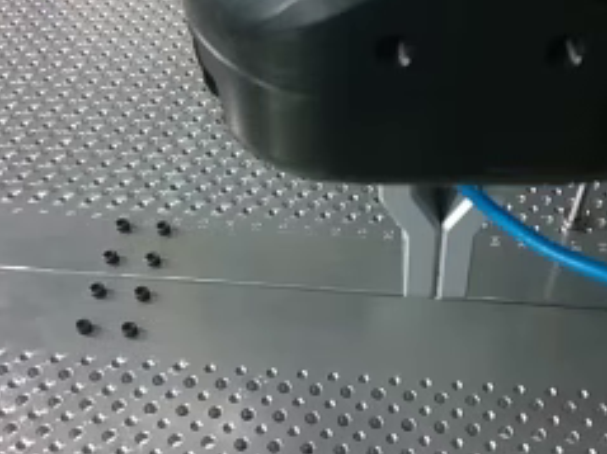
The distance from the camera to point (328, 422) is 18.7 inches.
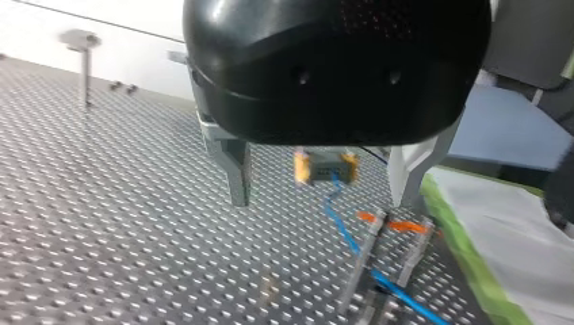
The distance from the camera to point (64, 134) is 21.4 inches.
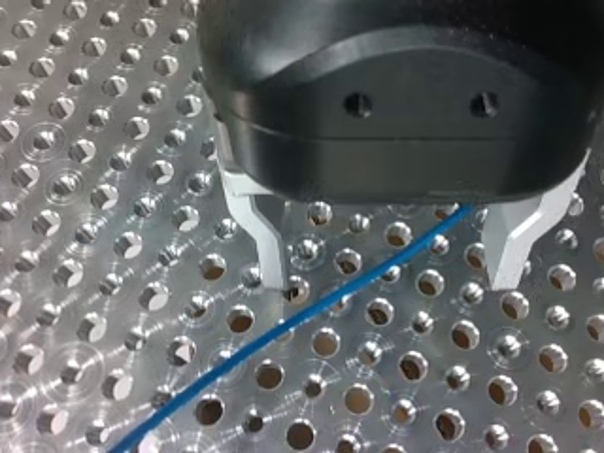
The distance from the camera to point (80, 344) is 7.1 inches.
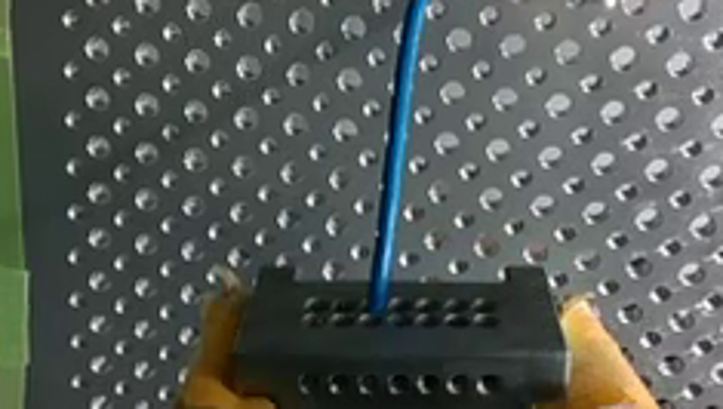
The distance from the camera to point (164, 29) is 14.1 inches.
